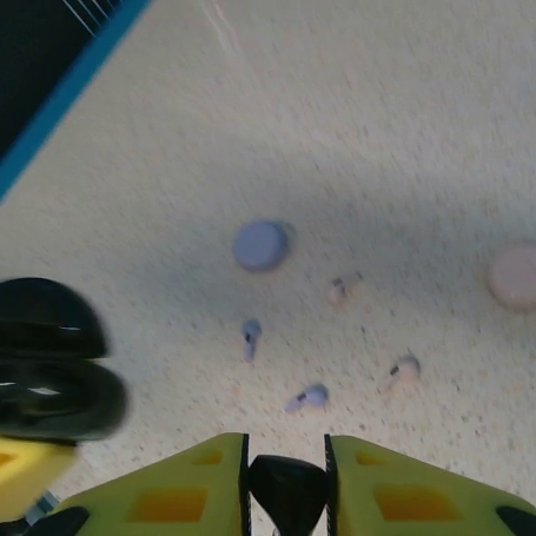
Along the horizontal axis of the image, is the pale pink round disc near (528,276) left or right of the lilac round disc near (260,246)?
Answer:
Right.
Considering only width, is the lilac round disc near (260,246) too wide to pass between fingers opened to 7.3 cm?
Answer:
No.
